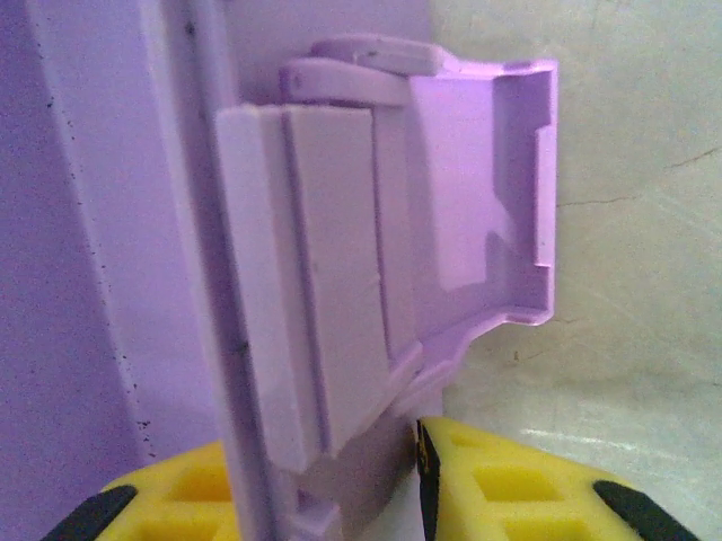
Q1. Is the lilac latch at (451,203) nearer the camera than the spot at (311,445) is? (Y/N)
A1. N

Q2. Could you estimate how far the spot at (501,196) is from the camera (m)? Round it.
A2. 0.09 m

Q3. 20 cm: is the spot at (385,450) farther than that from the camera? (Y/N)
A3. N

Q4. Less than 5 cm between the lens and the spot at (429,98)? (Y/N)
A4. N

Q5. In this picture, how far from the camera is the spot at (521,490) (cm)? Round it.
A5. 7 cm

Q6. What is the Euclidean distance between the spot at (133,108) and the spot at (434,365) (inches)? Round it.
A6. 5 in

